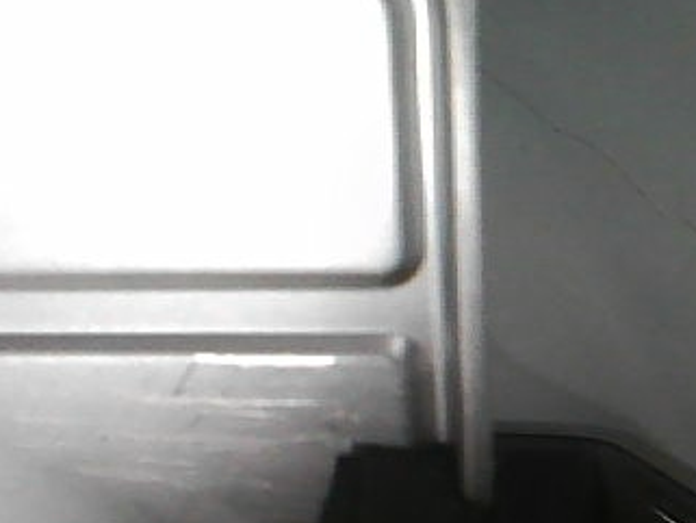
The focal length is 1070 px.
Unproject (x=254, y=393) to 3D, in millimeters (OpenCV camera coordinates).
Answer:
(-10, 15, 122)

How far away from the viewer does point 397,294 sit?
11.3 centimetres

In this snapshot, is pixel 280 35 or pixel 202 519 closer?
pixel 280 35

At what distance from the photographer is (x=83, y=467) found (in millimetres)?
130

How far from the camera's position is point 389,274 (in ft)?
0.369

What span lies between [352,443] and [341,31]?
0.045 metres

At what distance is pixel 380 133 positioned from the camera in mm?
108

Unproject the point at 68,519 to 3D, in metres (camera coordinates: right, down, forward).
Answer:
(-0.033, 0.030, 0.132)

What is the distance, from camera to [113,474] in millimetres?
130

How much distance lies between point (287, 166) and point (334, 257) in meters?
0.011

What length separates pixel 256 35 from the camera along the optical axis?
10.8 centimetres

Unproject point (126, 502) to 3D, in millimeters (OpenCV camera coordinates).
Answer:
(-26, 28, 131)

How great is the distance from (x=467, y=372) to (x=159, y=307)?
0.035m

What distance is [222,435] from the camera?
0.409 ft

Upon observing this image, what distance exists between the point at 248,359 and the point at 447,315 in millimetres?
24

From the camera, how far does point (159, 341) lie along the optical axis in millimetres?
122

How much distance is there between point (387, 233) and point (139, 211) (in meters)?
0.027

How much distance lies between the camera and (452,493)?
98 millimetres
